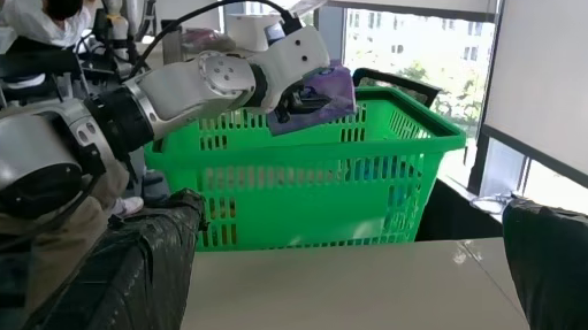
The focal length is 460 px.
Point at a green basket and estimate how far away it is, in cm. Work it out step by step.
Pixel: (349, 181)
Edge pixels: (167, 180), (439, 161)
Apparent size = √((439 - 167)² + (180 - 161)²) = 273 px
Real size ≈ 31.8 cm
Distance = focal length × real size / apparent size = 460 × 31.8 / 273 = 53.6 cm
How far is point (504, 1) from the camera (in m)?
1.157
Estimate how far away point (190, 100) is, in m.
0.384
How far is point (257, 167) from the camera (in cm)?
50.2
